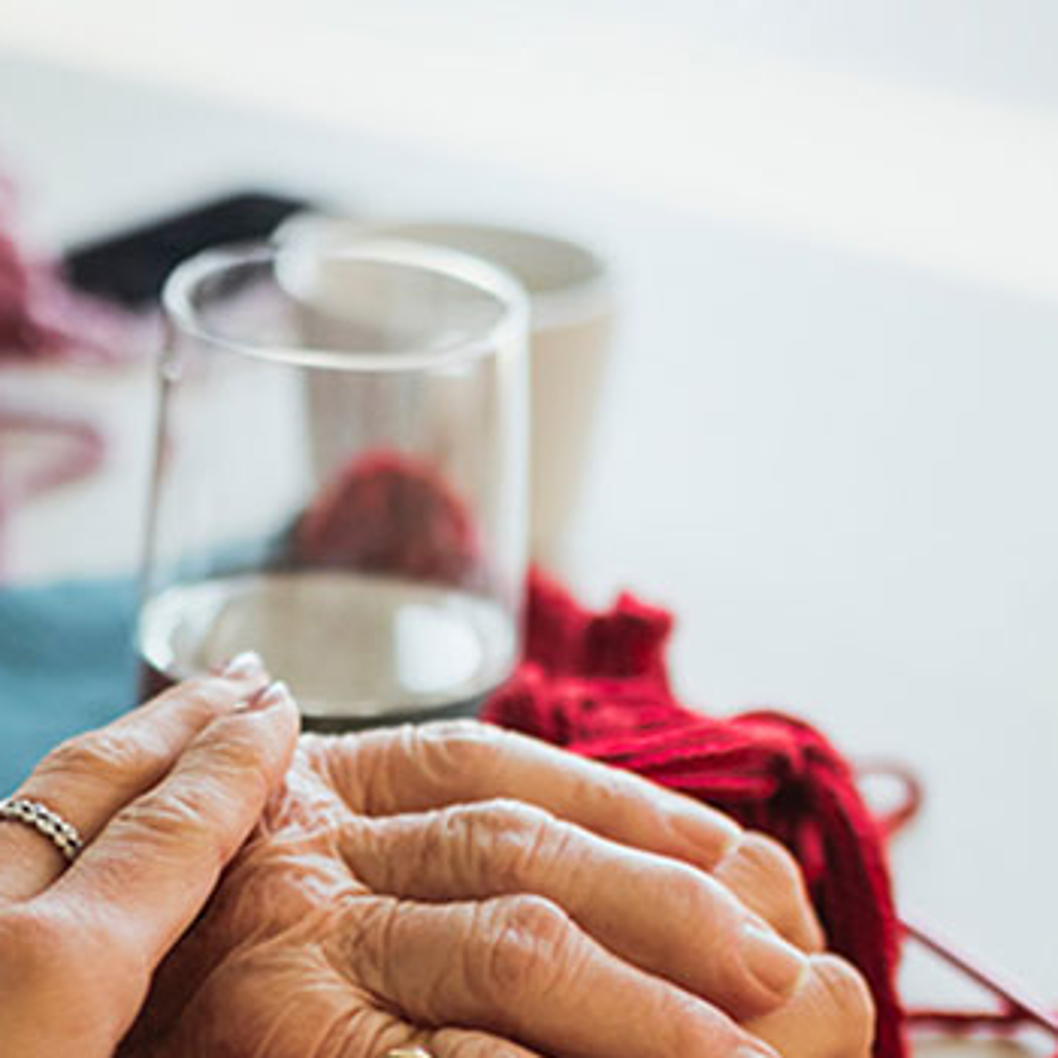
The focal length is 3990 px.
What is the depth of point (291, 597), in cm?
81.7
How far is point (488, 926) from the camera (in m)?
0.689
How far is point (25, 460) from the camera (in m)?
1.003
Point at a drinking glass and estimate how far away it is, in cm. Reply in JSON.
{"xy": [343, 476], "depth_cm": 81.4}
